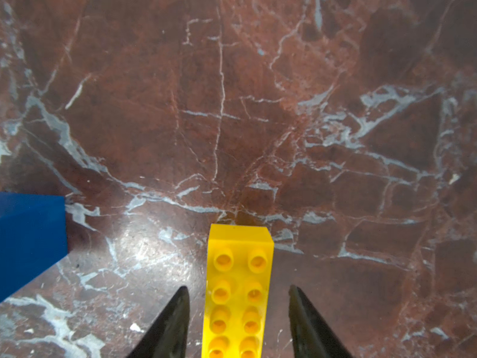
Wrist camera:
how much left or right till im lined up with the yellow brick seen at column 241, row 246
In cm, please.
right 0.1 centimeters

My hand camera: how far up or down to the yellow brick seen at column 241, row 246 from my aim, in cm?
up 1.9 centimeters

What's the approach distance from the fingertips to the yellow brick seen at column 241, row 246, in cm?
1.0 centimeters

